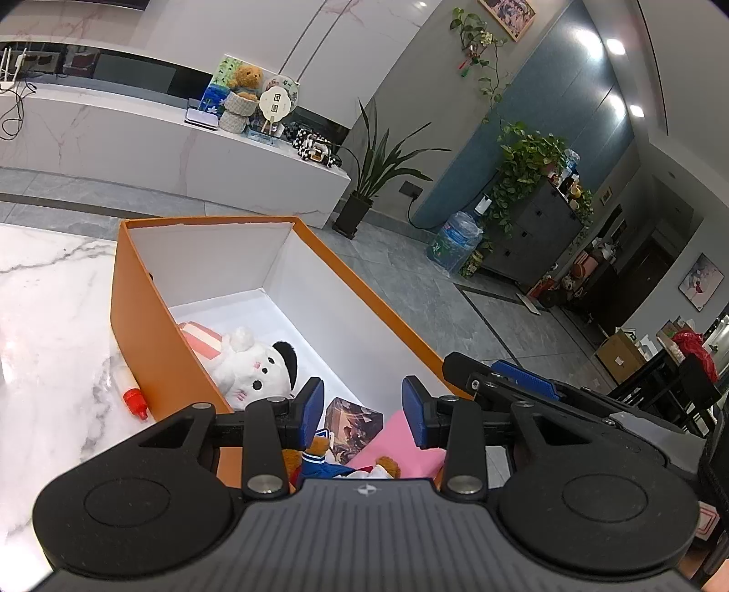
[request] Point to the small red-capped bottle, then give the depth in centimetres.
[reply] (132, 394), 21.0 cm
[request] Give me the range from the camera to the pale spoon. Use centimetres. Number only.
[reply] No pale spoon visible.
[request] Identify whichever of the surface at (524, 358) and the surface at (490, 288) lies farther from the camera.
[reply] surface at (490, 288)
